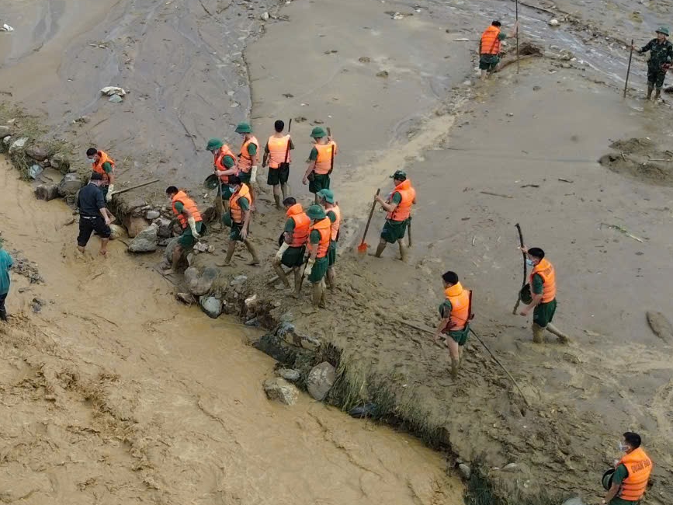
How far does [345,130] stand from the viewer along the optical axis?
51.7ft

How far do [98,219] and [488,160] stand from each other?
5.17 meters

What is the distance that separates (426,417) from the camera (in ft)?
37.5

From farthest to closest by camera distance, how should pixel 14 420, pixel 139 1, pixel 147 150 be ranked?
pixel 139 1, pixel 147 150, pixel 14 420

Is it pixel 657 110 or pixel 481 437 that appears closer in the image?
pixel 481 437

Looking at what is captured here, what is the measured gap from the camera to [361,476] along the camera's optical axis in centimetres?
1094

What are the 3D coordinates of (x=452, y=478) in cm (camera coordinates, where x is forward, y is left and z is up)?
(1109, -100, -205)

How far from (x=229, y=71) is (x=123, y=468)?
7.95m

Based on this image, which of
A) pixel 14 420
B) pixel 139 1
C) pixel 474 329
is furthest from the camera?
pixel 139 1

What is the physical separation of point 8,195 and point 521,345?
20.9 feet

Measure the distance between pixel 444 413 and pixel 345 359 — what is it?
1.11 metres

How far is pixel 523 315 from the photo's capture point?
12741 mm

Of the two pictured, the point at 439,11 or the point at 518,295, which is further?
the point at 439,11

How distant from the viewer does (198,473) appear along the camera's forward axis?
10.6 metres

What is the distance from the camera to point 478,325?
12530 mm

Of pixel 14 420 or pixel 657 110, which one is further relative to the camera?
pixel 657 110

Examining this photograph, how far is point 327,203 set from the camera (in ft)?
41.0

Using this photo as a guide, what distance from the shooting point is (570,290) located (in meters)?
13.1

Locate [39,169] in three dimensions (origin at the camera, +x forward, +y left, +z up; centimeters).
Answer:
(1459, 382, 107)

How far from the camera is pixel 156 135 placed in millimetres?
15361

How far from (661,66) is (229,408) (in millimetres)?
8293

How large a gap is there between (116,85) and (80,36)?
1.64m

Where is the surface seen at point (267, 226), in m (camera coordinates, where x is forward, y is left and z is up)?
(13.88, 0.83, 0.31)
